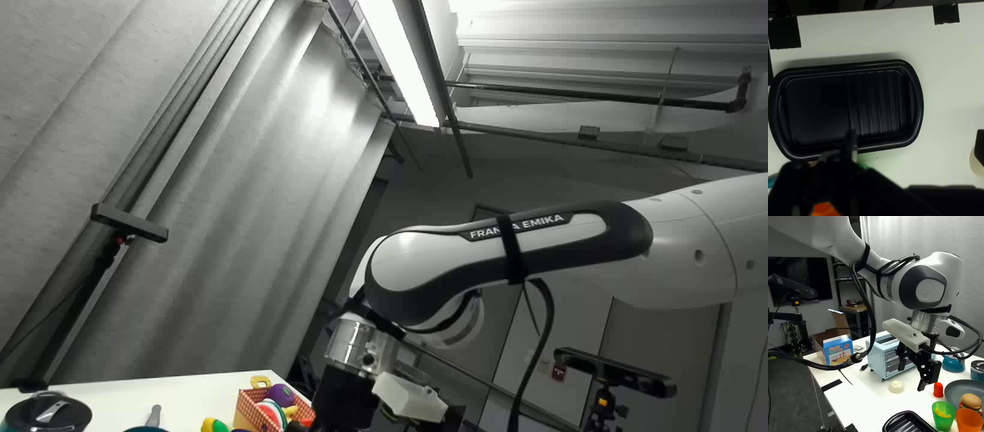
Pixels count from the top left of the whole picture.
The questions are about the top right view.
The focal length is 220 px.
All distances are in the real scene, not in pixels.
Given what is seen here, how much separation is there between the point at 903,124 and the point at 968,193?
0.32 metres

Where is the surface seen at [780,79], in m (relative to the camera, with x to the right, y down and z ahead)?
(-0.152, -0.045, 0.348)

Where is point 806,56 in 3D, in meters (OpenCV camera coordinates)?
(-0.116, -0.086, 0.368)

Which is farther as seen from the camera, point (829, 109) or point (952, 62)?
point (952, 62)

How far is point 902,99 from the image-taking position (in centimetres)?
40.4

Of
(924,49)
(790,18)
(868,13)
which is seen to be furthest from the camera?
(924,49)

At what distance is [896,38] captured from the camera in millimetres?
393

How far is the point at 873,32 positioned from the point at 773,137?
9.61 inches

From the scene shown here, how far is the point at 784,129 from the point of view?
36.4cm

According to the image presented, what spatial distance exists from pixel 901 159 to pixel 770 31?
319 mm

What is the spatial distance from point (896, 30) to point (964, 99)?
0.19 meters

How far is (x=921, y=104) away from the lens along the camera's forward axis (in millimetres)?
398

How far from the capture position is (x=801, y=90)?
369 mm

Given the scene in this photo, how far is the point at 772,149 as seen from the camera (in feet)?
1.23

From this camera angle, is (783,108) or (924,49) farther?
(924,49)

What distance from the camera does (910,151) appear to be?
424 millimetres

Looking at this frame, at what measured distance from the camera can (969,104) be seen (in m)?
0.44
